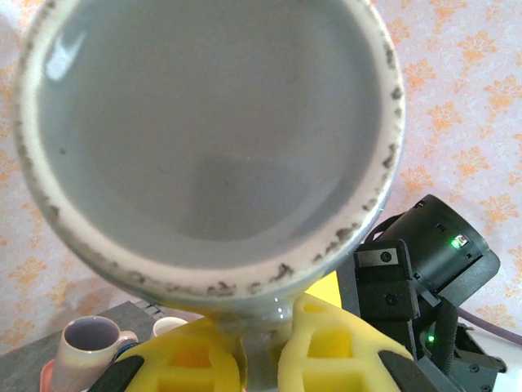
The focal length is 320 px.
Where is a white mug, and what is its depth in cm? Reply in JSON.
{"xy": [210, 144], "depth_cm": 6.1}
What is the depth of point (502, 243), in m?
0.569
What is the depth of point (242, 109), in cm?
6.1
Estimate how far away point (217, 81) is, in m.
0.062
